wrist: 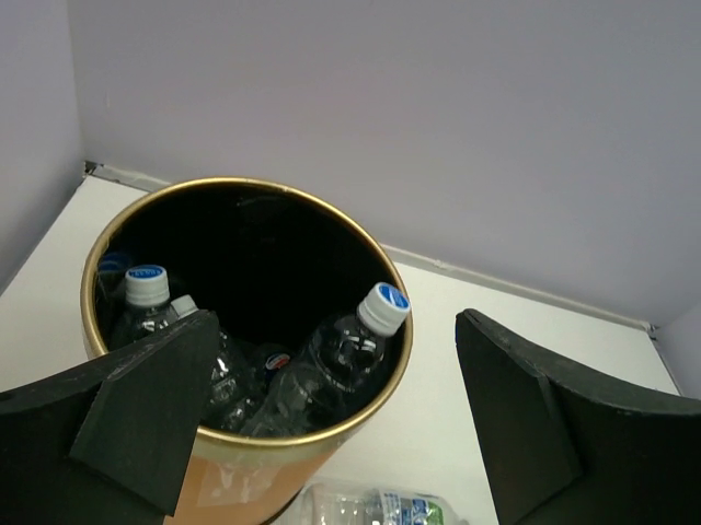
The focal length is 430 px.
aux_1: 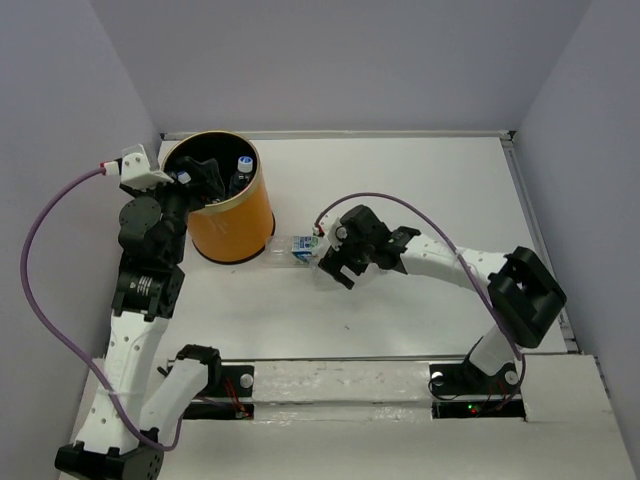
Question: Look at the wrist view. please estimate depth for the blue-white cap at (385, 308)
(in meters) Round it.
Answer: 0.28 meters

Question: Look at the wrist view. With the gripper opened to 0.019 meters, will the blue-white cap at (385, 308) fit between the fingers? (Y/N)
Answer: N

